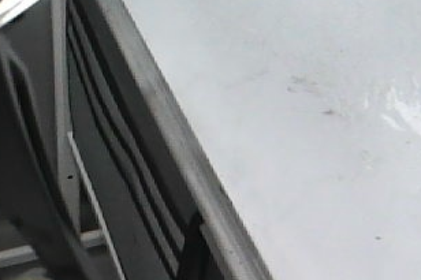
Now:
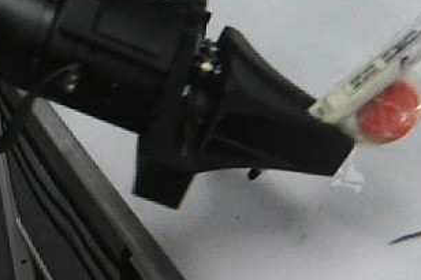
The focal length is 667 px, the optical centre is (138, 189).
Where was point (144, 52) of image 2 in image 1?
moved
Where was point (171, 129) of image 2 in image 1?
moved
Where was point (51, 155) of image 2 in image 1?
[121, 80]
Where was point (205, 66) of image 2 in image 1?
moved
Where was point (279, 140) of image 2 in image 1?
moved
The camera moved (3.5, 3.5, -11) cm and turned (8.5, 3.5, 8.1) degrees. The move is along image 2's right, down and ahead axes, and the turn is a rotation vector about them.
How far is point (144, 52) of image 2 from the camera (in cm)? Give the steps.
Same point in image 1: it moved, so can't triangulate
Estimated depth ≈ 27.0 cm
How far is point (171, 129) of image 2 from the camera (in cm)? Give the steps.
Same point in image 1: it moved, so can't triangulate
Estimated depth ≈ 27.2 cm
